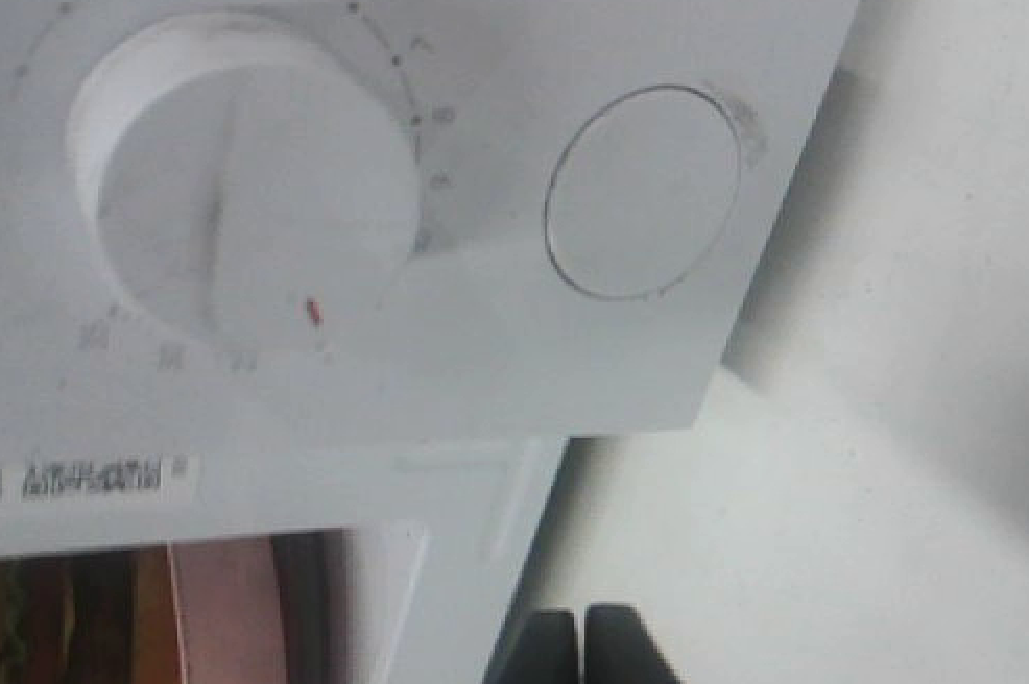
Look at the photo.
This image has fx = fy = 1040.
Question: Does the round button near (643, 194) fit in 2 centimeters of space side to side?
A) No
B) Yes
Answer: A

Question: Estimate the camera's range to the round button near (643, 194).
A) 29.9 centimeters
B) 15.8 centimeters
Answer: B

